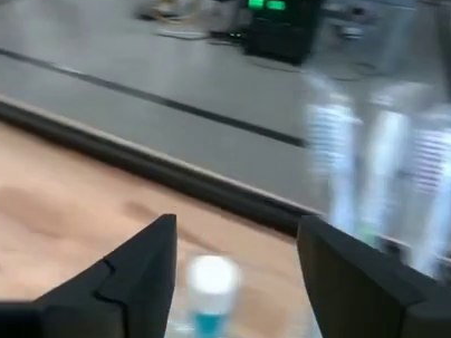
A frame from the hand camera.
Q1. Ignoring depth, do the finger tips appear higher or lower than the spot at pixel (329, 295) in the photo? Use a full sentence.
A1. The finger tips are higher in the photo.

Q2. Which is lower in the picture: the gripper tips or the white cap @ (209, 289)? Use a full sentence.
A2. The white cap @ (209, 289) is lower in the picture.

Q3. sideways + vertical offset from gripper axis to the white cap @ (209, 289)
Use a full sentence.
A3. To line the gripper up with the white cap @ (209, 289) in its own frame, it should move 0.8 centimetres to the left and 6.1 centimetres down.

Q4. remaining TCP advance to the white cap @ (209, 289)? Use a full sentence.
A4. Along where the gripper points, the separation between its tips and the white cap @ (209, 289) is 4.7 centimetres.

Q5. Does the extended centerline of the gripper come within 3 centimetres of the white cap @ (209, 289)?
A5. Nope

